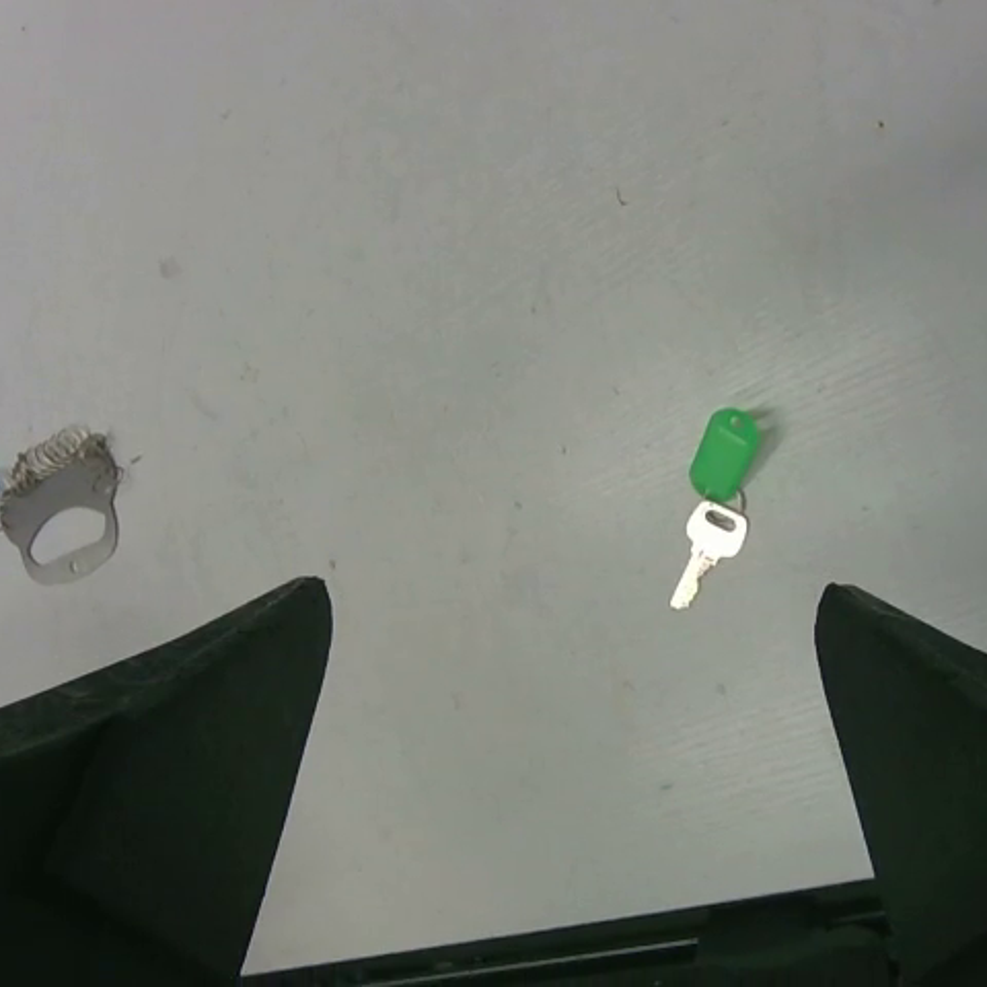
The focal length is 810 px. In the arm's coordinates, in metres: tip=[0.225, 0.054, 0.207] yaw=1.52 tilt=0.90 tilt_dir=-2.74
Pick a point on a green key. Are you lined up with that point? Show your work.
Green key: pixel (730, 441)
Where the gripper would land if lowered vertically: (821, 497)
Gap right in the picture ≈ -0.032 m
Gap up in the picture ≈ 0.022 m
Picture right, in the arm's axes = (cos(yaw), sin(yaw)) = (cos(1.52), sin(1.52)) = (0.051, 0.999)
Picture up, in the arm's axes = (-sin(yaw), cos(yaw)) = (-0.999, 0.051)
Move = gap right × picture right + gap up × picture up = -0.032 × (0.051, 0.999) + 0.022 × (-0.999, 0.051) = (-0.024, -0.031) m
Target = tip + move = (0.225, 0.054) + (-0.024, -0.031) = (0.201, 0.023) m
Distance to move = √((-0.024)² + (-0.031)²) = 0.039 m
Lined up (within 0.02 m)? 0.039 ≥ 0.02, so no
